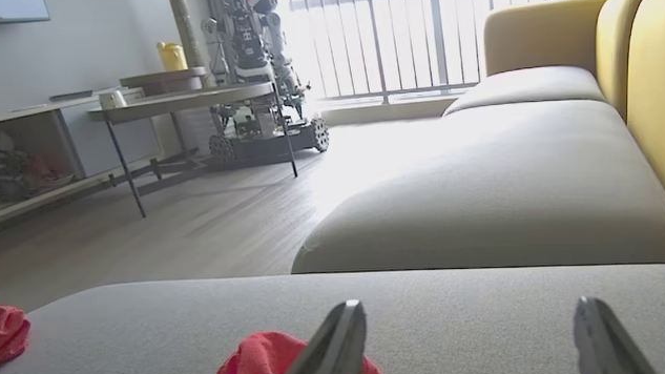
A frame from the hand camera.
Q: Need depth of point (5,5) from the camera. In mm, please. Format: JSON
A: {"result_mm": 2907}
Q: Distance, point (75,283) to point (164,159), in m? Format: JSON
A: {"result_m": 1.603}
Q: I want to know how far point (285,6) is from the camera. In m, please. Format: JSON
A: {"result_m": 4.402}
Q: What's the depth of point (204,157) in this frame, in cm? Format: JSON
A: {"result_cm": 351.9}
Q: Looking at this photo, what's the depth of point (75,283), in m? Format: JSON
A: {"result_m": 1.875}
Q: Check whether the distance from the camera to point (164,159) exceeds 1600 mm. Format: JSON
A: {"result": true}
